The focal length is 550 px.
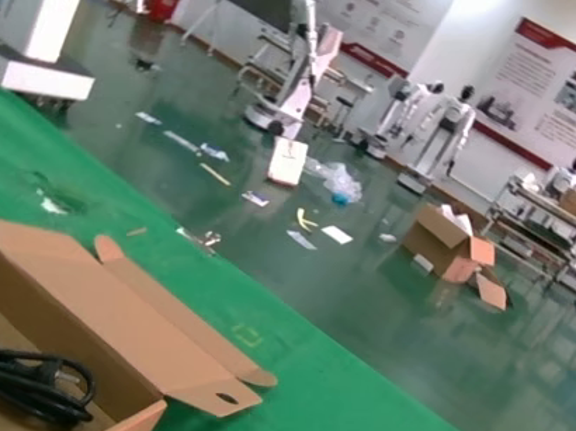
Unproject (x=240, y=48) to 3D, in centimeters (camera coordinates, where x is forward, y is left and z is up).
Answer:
(739.3, 60.6, 216.3)

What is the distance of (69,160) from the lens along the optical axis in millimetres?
943

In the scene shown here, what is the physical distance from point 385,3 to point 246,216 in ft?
13.850

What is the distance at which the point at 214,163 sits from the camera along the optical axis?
419.2cm

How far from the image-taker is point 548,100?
6016mm

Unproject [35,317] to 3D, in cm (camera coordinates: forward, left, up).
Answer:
(52.1, 23.8, -9.7)

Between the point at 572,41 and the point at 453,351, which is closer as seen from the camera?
the point at 453,351

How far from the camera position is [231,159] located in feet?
14.775

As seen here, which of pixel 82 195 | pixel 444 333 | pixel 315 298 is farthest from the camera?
pixel 444 333

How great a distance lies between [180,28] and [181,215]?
5316 mm

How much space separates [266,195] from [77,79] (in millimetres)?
1503

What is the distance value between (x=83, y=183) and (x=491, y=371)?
2975 millimetres

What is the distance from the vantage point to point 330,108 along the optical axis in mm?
7023

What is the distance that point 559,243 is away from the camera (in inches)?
227.79

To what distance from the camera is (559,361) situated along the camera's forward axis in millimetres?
4006

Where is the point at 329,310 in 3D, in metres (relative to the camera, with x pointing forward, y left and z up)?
(2.928, -0.223, -0.515)

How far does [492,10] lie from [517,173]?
1823mm

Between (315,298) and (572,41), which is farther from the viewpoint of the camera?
(572,41)

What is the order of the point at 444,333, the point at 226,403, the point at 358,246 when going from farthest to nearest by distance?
the point at 358,246
the point at 444,333
the point at 226,403

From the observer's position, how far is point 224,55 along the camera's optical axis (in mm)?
7510

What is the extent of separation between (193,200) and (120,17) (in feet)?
16.914

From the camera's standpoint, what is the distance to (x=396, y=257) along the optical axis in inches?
171.61
